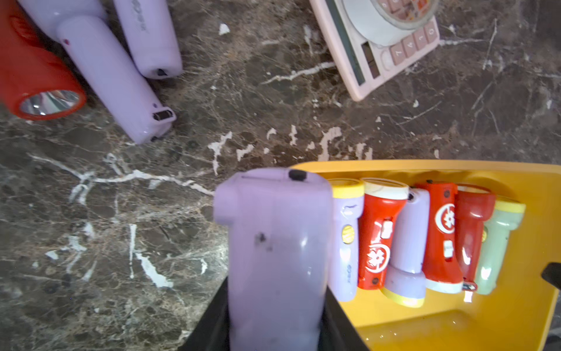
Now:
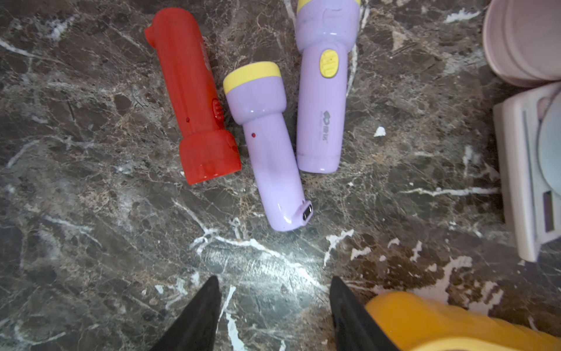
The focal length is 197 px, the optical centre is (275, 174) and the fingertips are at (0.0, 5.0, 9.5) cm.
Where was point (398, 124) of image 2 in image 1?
[238, 18]
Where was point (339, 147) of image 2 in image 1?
[171, 40]
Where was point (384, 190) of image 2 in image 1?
[246, 85]
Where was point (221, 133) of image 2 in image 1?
[32, 49]
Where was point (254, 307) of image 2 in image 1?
[162, 237]
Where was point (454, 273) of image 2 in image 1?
[330, 145]
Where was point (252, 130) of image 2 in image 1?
[63, 36]
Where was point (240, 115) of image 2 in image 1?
[43, 23]
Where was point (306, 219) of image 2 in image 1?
[162, 121]
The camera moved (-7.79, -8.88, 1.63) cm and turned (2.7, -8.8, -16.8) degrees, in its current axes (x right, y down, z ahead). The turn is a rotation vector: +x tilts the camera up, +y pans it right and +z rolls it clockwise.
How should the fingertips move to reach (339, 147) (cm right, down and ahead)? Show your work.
Same point in image 1: (171, 40)
Lens distortion: small
Corrected for the turn = (171, 40) rotated by (-2.7, 8.8, 16.8) degrees = (247, 41)
Parallax in y = 41 − 147 = -106 px
Pixels from centre = 41 − 174 = -133 px
Depth = (focal length × move down − pixels from centre × move ahead) ÷ parallax = (197 × (-8.88) − (-133) × 1.63) ÷ (-106) = (-1749.36 − (-216.79)) ÷ (-106) = -1532.57 ÷ (-106) = 14.5 cm
Right of the camera ≈ 4.7 cm
Down from the camera ≈ -1.8 cm
Offset = (right, down, depth) − fingertips = (4.7, -1.8, 14.5) − (0.0, 5.0, 9.5) = (4.7, -6.8, 5.0) cm
Between the fingers? no
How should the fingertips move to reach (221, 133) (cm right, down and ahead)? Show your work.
Same point in image 1: (32, 49)
Lens distortion: small
Corrected for the turn = (32, 49) rotated by (-2.7, 8.8, 16.8) degrees = (137, 28)
Parallax in y = 28 − 133 = -105 px
Pixels from centre = 28 − 174 = -146 px
Depth = (focal length × move down − pixels from centre × move ahead) ÷ parallax = (197 × (-8.88) − (-146) × 1.63) ÷ (-105) = (-1749.36 − (-237.98)) ÷ (-105) = -1511.38 ÷ (-105) = 14.4 cm
Right of the camera ≈ -3.9 cm
Down from the camera ≈ -2.8 cm
Offset = (right, down, depth) − fingertips = (-3.9, -2.8, 14.4) − (0.0, 5.0, 9.5) = (-3.9, -7.8, 4.9) cm
Between the fingers? no
